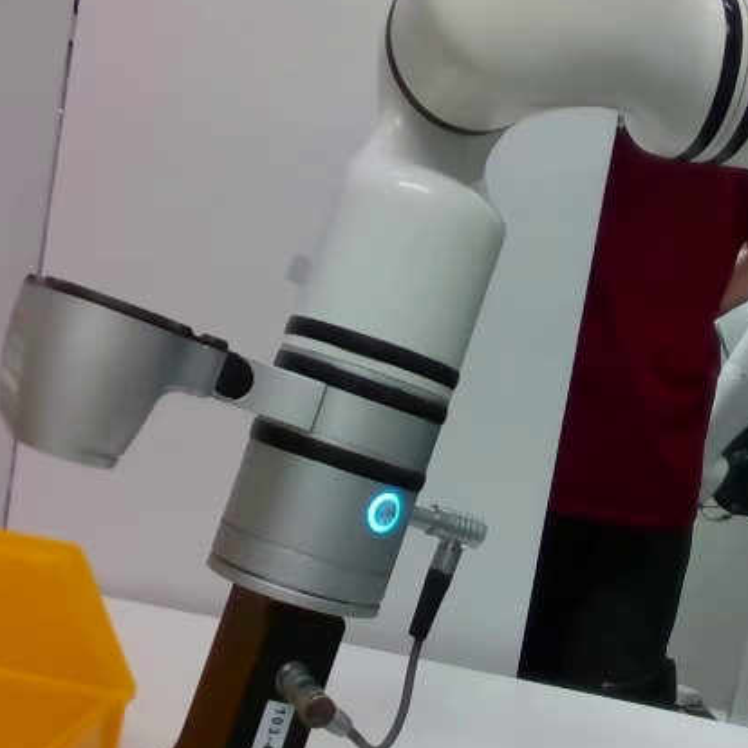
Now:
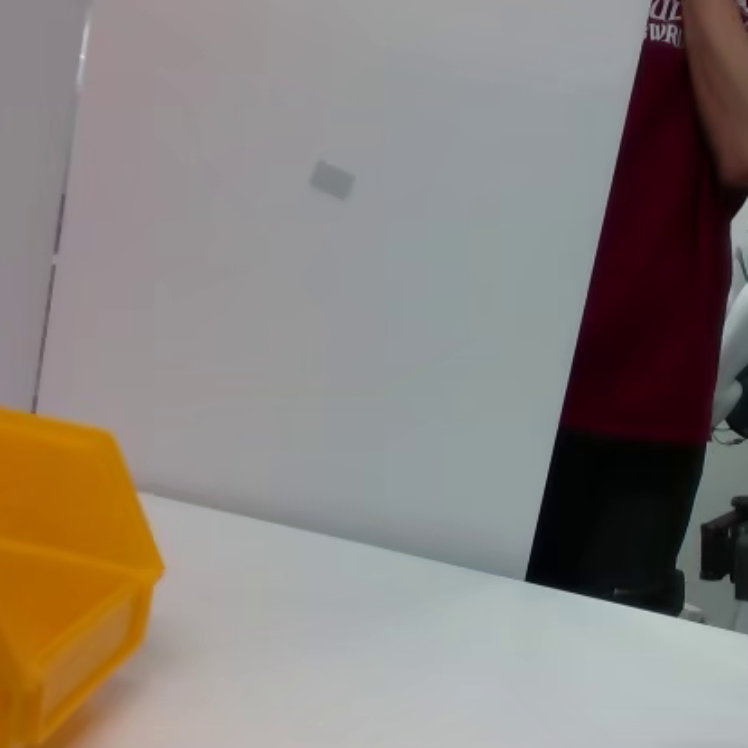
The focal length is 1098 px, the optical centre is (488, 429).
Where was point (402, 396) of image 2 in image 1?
hidden
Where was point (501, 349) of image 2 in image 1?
[485, 439]
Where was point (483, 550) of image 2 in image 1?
[473, 645]
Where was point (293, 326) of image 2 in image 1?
hidden
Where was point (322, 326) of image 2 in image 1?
hidden
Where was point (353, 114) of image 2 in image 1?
[329, 209]
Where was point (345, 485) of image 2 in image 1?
hidden
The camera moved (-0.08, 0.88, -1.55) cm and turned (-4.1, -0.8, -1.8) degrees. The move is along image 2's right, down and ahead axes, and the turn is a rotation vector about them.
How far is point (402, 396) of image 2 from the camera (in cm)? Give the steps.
Same point in image 1: hidden, so can't triangulate
Depth by eye: about 84.6 cm
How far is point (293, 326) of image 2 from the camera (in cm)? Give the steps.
Same point in image 1: hidden, so can't triangulate
Depth by eye: about 84.2 cm
